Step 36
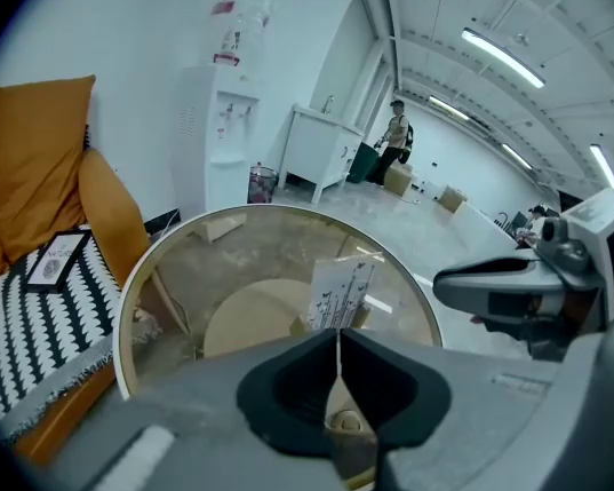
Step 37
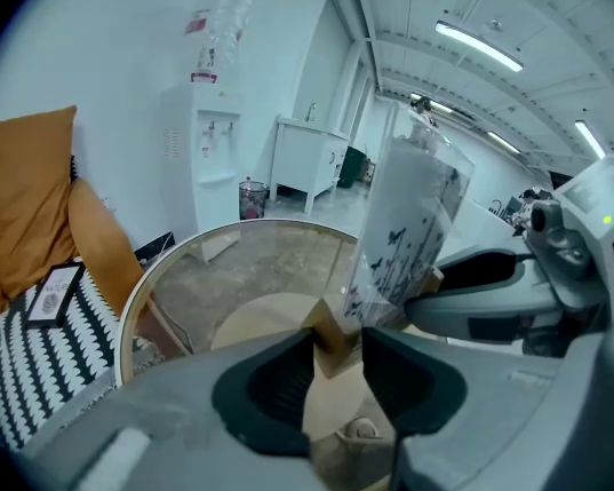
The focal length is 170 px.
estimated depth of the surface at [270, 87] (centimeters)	102
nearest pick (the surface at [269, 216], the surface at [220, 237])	surface at [220, 237]
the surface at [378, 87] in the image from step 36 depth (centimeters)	250
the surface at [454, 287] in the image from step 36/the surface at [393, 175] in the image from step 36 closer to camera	surface at [454, 287] in the image from step 36
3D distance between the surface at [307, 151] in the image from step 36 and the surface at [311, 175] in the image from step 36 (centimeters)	22
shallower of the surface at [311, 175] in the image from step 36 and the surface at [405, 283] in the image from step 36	surface at [405, 283] in the image from step 36
